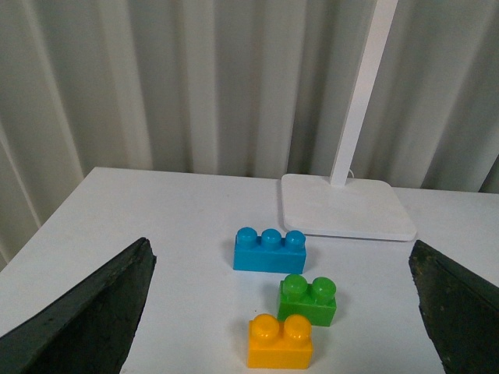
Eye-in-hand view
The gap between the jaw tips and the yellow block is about 23.8 cm.
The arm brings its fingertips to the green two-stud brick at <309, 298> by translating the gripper 5.8 cm right, 21.1 cm down and 16.3 cm forward.
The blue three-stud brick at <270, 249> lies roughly 31.0 cm from the fingertips.
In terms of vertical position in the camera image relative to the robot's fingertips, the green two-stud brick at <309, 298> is further down.
